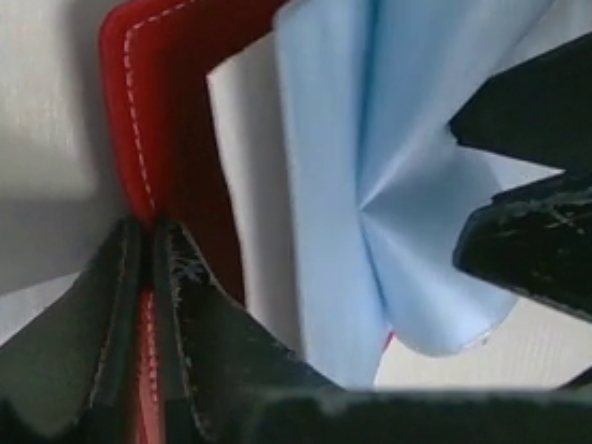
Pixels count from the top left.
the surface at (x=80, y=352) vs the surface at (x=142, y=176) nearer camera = The surface at (x=80, y=352).
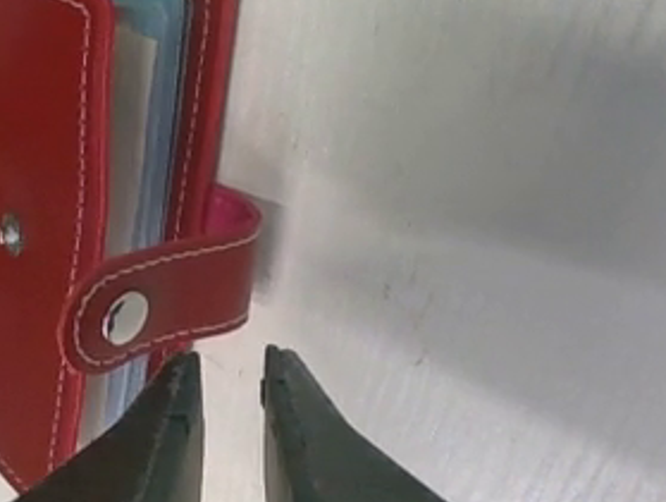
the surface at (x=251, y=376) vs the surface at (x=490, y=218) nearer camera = The surface at (x=490, y=218).
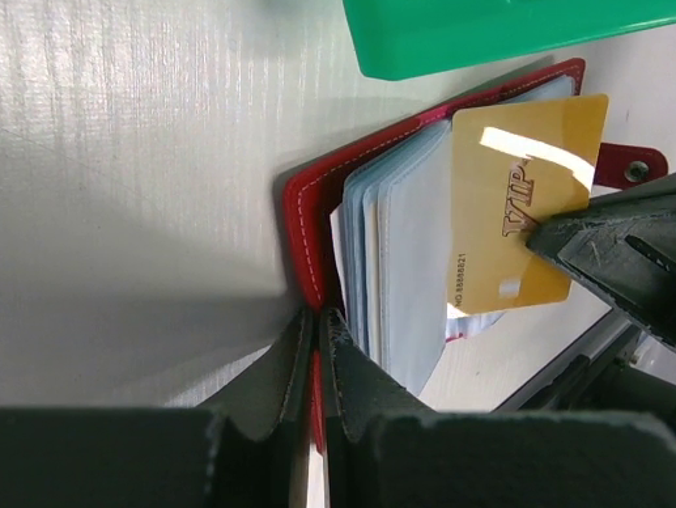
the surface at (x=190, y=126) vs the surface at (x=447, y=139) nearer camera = The surface at (x=190, y=126).
